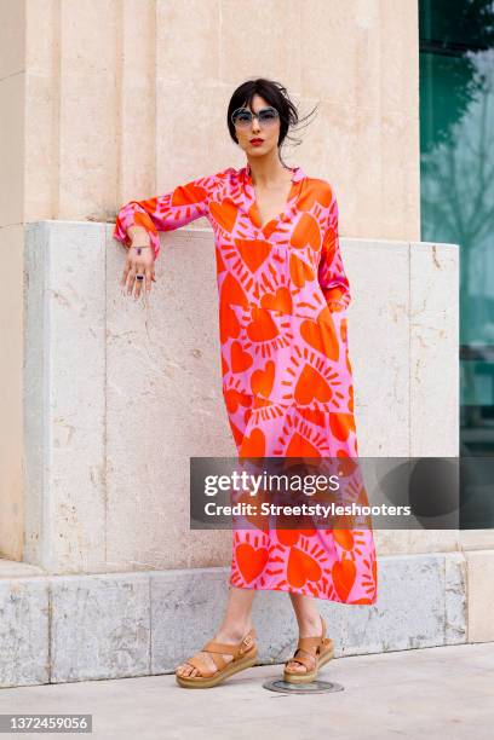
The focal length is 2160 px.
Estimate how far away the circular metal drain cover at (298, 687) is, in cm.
872.6
